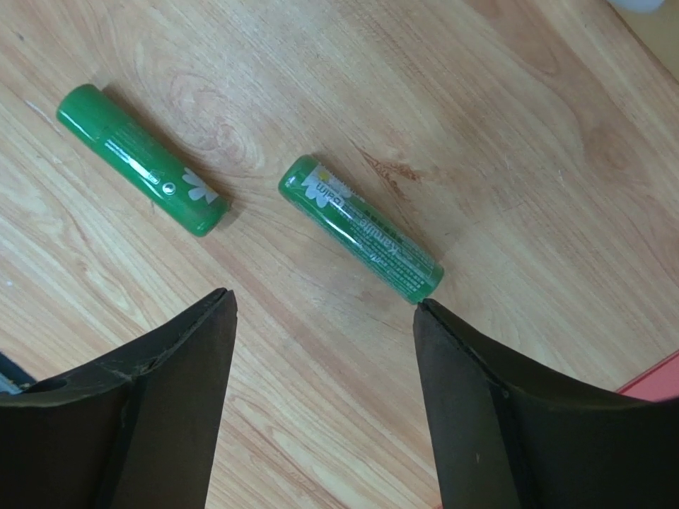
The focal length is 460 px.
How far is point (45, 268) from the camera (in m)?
0.208
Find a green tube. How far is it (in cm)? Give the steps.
Location: (100, 124)
Endpoints: (67, 95), (216, 224)
Size in pixels = √((216 - 67)² + (224 - 95)²) = 197 px
True size ≈ 6.9 cm
Distance = focal length × true size / size in pixels = 460 × 6.9 / 197 = 16.1 cm
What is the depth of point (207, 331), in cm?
11.5
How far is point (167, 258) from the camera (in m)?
0.197
